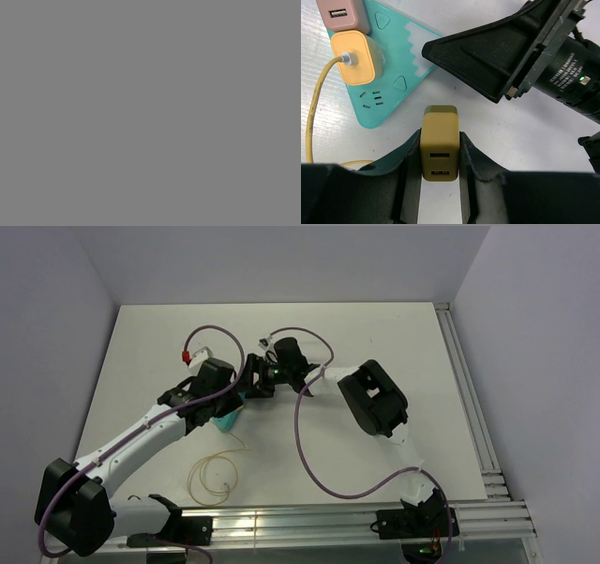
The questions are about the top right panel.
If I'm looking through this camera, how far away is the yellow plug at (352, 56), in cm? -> 14.7
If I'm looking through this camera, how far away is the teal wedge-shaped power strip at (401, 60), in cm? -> 19.7
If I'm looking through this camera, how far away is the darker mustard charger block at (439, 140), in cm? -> 11.8
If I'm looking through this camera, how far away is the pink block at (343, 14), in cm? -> 14.1
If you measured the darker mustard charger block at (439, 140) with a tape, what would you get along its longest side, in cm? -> 5.6
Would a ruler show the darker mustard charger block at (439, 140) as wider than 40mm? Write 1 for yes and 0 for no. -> 0
